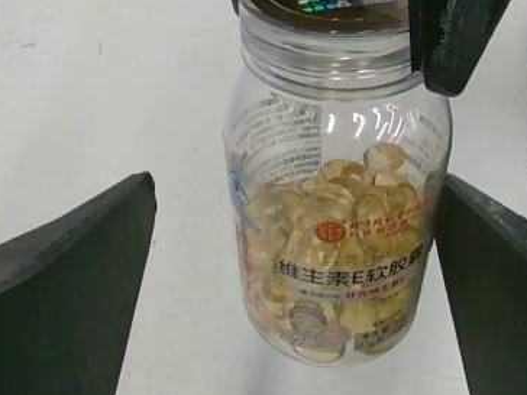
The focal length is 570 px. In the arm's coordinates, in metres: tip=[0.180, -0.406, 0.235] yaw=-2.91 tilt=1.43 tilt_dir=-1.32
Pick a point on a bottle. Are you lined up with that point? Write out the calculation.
Bottle: at (338, 135)
Spot straight below the gripper: (291, 187)
Error right in the image ~ 0.015 m
Error up in the image ~ -0.009 m, after correcting for the viewing angle (in raw pixels, the point is above the landing spot)
Image right, in the arm's axes = (cos(yaw), sin(yaw)) = (cos(-2.91), sin(-2.91)) = (-0.973, -0.230)
Image up, in the arm's axes = (-sin(yaw), cos(yaw)) = (0.230, -0.973)
Move = error right * image right + error up * image up = 0.015 * (-0.973, -0.230) + (-0.009) * (0.230, -0.973) = (-0.017, 0.005) m
Goal = tip + move = (0.180, -0.406) + (-0.017, 0.005) = (0.163, -0.401) m
Length of the move = sqrt((-0.017)**2 + 0.005**2) = 0.018 m
Lined up (within 0.02 m)? 0.018 < 0.02, so yes
